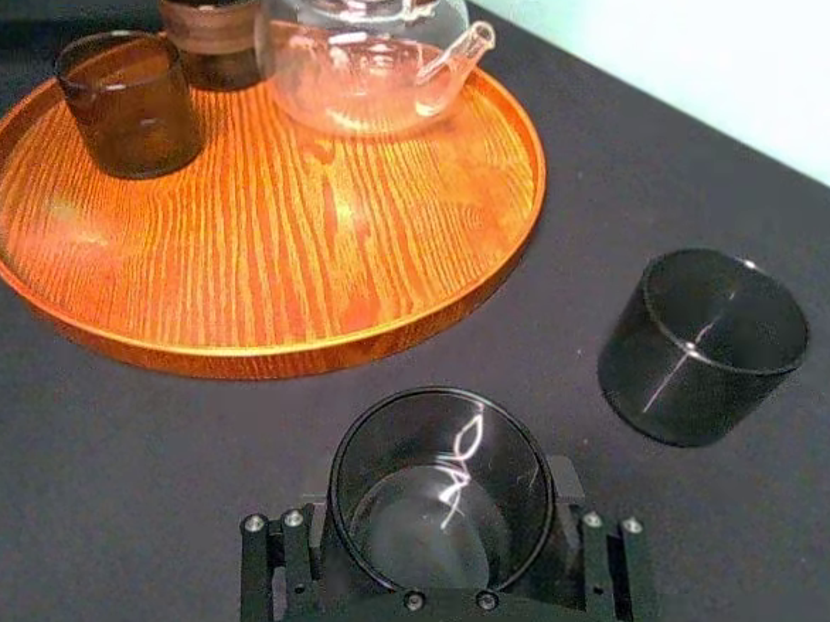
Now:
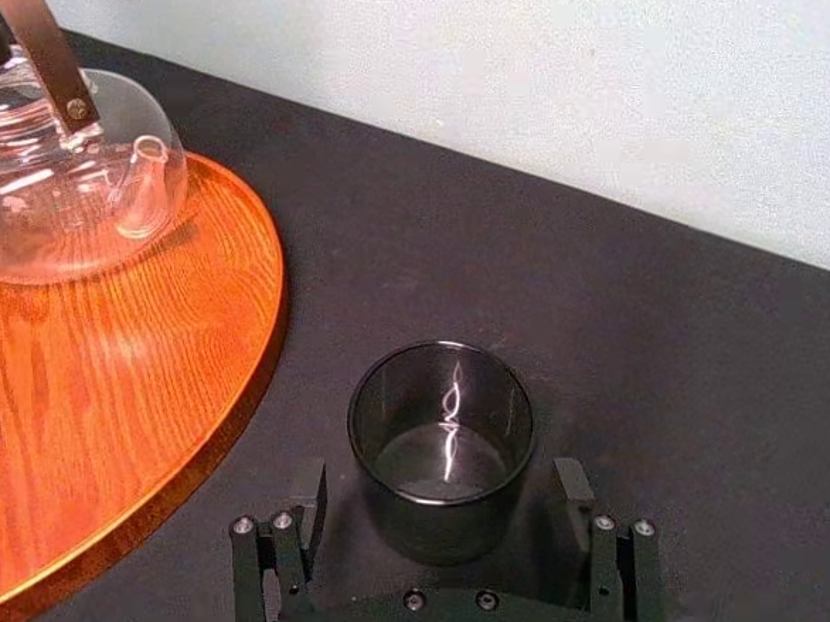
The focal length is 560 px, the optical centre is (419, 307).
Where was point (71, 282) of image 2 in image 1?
[352, 138]
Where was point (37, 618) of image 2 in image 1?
[331, 373]
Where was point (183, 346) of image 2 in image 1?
[447, 212]
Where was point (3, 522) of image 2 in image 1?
[305, 299]
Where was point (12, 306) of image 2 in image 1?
[305, 144]
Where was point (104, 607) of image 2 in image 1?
[381, 382]
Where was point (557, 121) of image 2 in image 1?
[822, 107]
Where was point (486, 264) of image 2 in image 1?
[720, 220]
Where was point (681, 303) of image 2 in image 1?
out of view
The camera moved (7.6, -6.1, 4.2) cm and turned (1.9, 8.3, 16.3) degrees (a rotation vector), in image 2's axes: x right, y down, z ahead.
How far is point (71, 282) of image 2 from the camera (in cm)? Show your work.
Same point in image 1: (352, 138)
Lens distortion: small
Without the rotation = (352, 138) rotated by (-1.9, -8.3, -16.3) degrees = (226, 190)
Disparity in x = 226 - 71 = 155 px
Pixels from centre = 226 - 419 = -193 px
Depth = (focal length · move right - pixels from centre · move ahead) / disparity = (560 · 7.6 - (-193) · 4.2) / 155 = (4256 - (-810.6)) / 155 = 5066.6 / 155 = 32.7 cm
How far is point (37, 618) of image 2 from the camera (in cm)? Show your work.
Same point in image 1: (331, 373)
Lens distortion: small
Without the rotation = (331, 373) rotated by (-1.9, -8.3, -16.3) degrees = (272, 429)
Disparity in x = 272 - 37 = 235 px
Pixels from centre = 272 - 419 = -147 px
Depth = (focal length · move right - pixels from centre · move ahead) / disparity = (560 · 7.6 - (-147) · 4.2) / 235 = (4256 - (-617.4)) / 235 = 4873.4 / 235 = 20.7 cm
